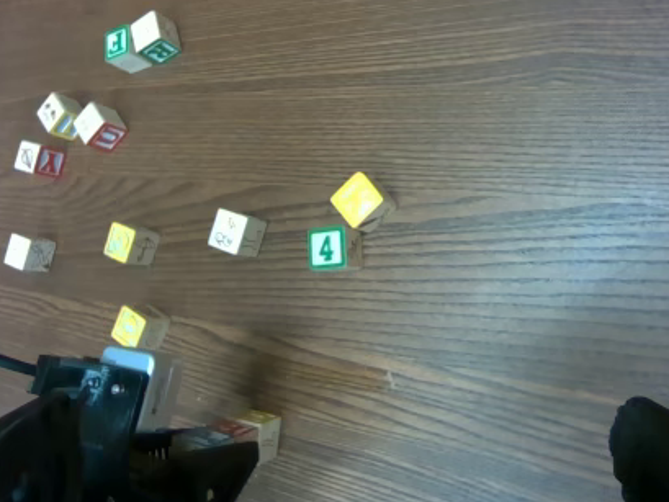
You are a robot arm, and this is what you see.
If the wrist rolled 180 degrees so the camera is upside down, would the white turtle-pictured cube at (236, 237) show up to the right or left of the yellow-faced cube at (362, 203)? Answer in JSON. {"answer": "right"}
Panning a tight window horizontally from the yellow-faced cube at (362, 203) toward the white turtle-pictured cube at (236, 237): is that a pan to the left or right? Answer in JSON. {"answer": "left"}
